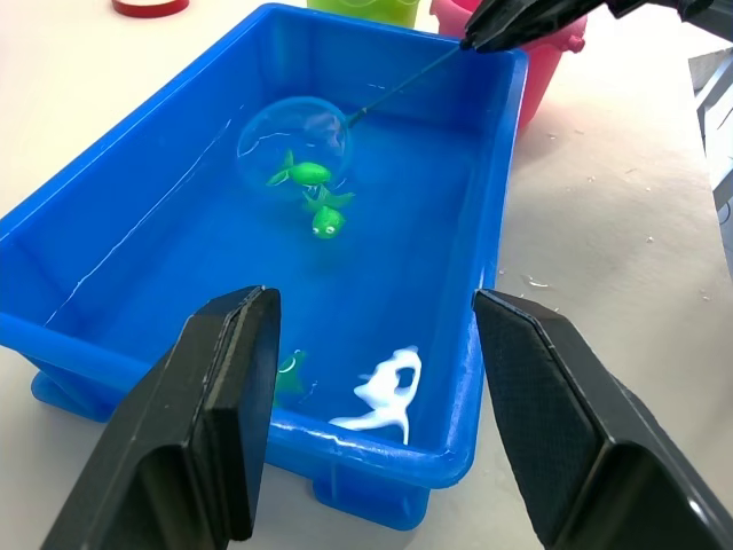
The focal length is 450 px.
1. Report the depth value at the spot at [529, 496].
Approximately 72 millimeters.
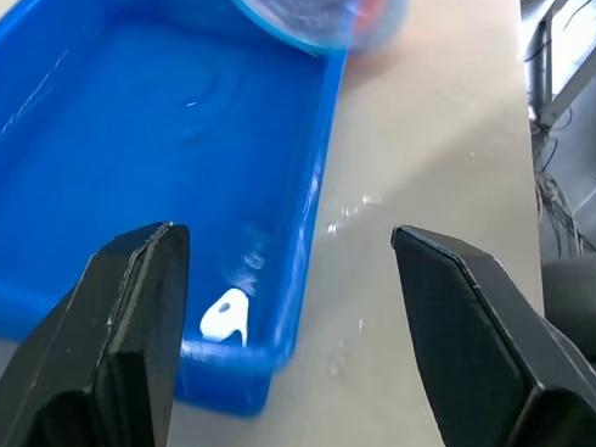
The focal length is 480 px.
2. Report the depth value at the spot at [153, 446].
Approximately 63 millimeters.
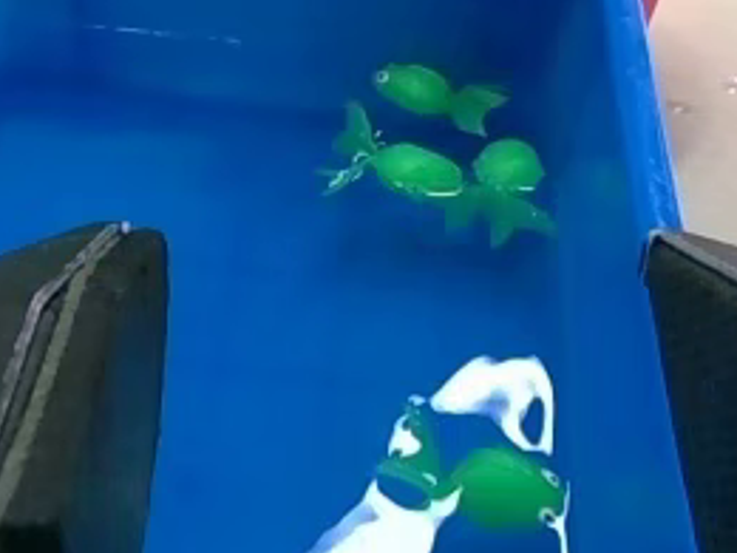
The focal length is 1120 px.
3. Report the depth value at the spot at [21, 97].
Approximately 307 millimeters.
